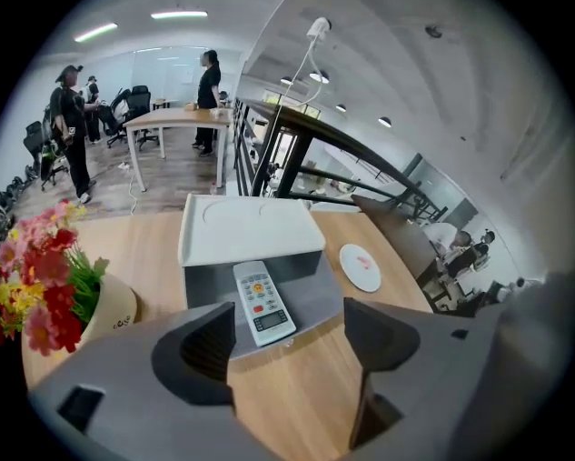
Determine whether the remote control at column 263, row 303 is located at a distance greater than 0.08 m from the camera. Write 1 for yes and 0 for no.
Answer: 1
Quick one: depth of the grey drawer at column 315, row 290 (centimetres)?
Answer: 23.5 cm.
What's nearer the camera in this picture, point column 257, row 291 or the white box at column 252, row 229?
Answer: Point column 257, row 291.
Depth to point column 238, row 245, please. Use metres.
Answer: 0.198 m.
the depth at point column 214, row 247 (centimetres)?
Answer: 18.2 cm.
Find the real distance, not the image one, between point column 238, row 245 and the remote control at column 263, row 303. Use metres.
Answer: 0.092 m.
